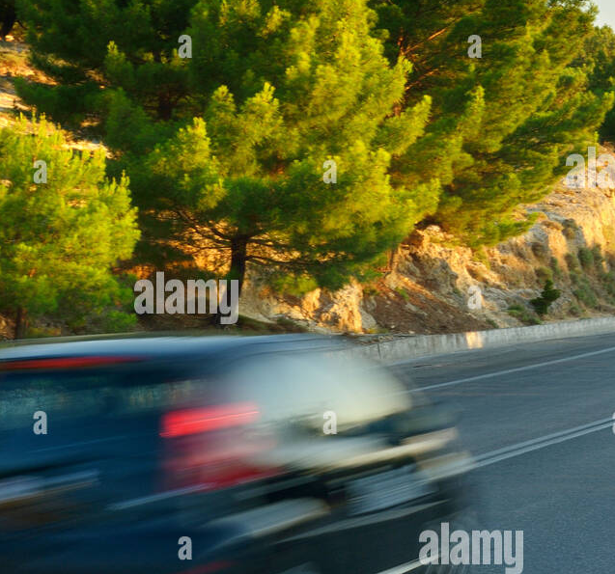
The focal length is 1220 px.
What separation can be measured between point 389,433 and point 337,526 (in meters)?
0.92

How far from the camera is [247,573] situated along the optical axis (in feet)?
16.8

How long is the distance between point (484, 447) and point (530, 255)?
41.7 m

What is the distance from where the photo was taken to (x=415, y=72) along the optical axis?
124 ft

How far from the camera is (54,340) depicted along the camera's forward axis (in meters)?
6.02

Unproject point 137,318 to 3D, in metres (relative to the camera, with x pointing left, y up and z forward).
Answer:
(3.41, -0.64, 24.36)

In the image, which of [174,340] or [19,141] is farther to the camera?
[19,141]

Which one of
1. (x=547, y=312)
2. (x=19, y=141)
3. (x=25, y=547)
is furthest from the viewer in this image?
(x=547, y=312)

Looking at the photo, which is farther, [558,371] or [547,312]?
[547,312]

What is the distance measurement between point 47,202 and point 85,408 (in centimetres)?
1583

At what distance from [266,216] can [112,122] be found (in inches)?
156

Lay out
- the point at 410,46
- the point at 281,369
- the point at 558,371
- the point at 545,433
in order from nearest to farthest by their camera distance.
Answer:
the point at 281,369, the point at 545,433, the point at 558,371, the point at 410,46

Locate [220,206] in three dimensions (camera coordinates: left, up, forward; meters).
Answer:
(1.80, 1.66, 25.38)

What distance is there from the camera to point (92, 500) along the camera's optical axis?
5.02 m

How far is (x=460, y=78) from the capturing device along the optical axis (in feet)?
123

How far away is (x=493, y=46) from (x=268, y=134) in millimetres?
12923

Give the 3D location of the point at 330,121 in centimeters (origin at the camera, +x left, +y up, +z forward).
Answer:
(-51, 378, 2822)

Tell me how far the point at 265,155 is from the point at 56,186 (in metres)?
7.33

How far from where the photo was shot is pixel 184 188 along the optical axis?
80.8ft

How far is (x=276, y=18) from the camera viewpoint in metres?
27.5

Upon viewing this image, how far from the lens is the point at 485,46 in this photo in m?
37.6

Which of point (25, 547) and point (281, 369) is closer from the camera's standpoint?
point (25, 547)

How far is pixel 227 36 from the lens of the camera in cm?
2744
